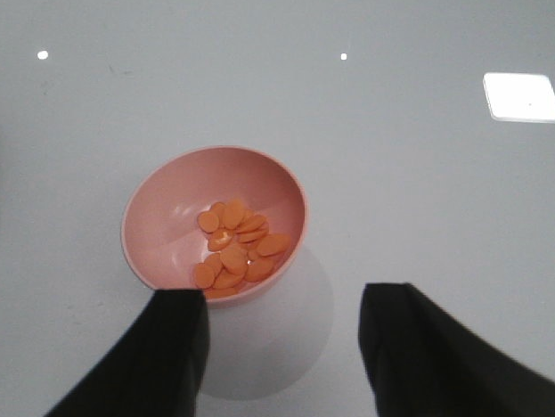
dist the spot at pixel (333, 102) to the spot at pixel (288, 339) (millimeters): 254
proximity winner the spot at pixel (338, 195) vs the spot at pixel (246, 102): spot at pixel (338, 195)
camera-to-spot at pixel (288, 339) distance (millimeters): 319
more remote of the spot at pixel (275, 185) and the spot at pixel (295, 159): spot at pixel (295, 159)
